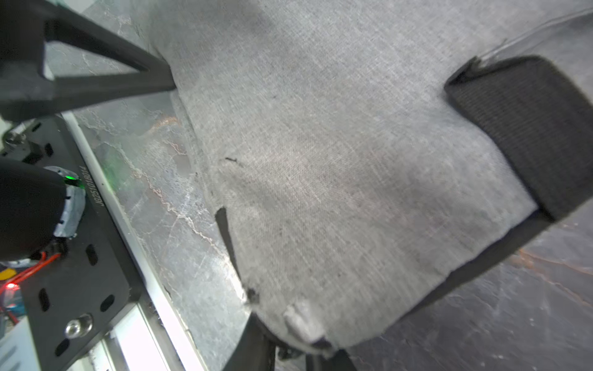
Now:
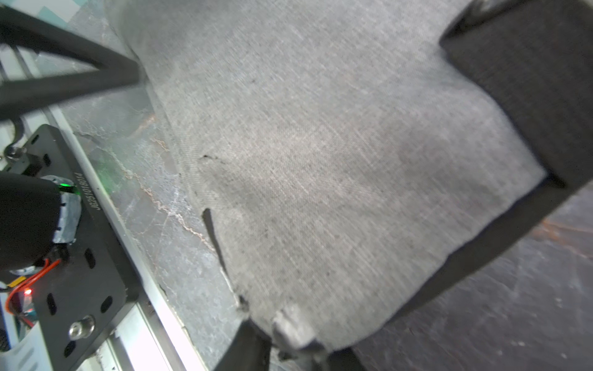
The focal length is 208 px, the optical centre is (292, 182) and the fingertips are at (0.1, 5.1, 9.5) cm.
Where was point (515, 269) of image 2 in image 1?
[497, 291]
